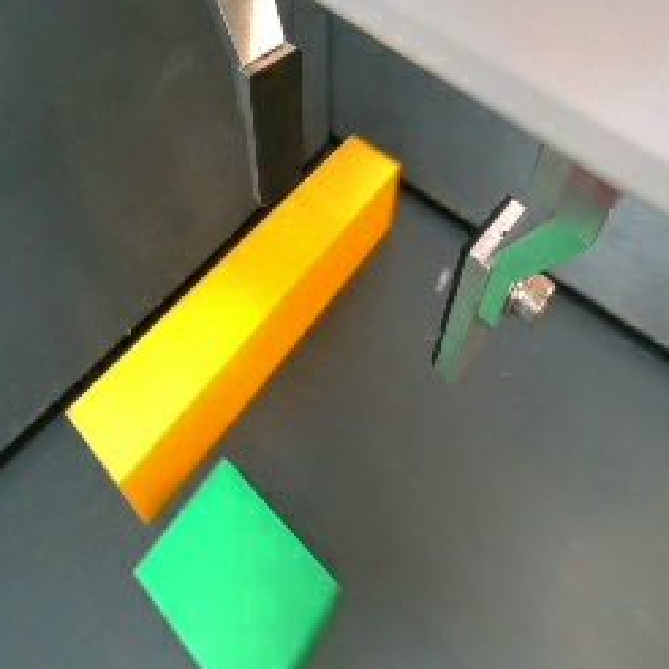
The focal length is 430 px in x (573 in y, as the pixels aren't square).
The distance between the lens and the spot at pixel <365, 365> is 23.5 centimetres.
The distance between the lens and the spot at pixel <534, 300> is 11.3 centimetres.
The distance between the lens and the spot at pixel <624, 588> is 18.6 centimetres.
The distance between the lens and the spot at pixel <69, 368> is 21.0 centimetres.
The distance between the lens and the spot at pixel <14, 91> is 19.7 centimetres.
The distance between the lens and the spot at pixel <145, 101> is 23.6 centimetres.
